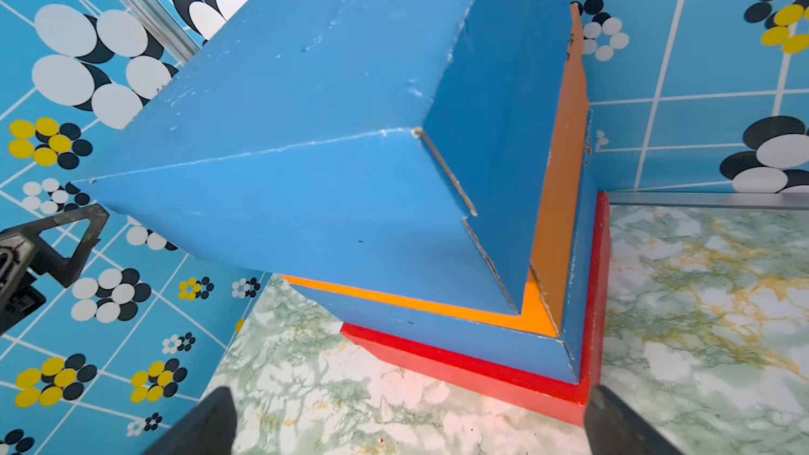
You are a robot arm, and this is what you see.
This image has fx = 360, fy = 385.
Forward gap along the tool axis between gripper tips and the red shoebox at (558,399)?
Roughly 18.2 cm
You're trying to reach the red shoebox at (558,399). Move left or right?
Right
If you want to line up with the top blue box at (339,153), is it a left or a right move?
Left
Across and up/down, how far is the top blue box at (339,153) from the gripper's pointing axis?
Left: 2.1 cm; up: 4.8 cm
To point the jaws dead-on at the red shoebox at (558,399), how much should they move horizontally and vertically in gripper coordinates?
Right: 15.7 cm; down: 24.2 cm
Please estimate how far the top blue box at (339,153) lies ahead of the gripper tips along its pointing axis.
Roughly 5.1 cm
